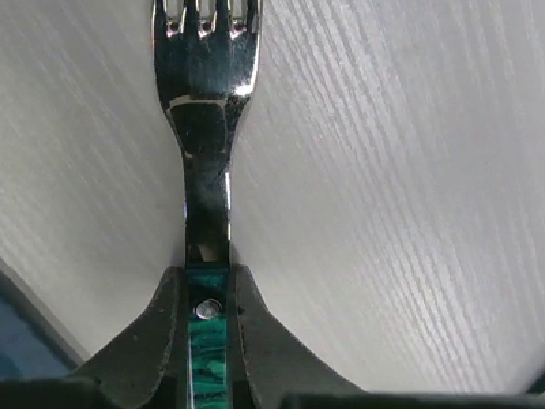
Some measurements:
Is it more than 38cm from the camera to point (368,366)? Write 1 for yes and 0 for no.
0
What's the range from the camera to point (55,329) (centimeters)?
Estimated at 14.6cm.
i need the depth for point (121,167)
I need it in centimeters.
Its depth is about 12.8cm.
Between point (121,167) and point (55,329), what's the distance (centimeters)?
5.4cm
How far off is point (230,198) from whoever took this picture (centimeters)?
Around 13.7cm.
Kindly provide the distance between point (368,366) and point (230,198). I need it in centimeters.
Looks like 8.0cm.
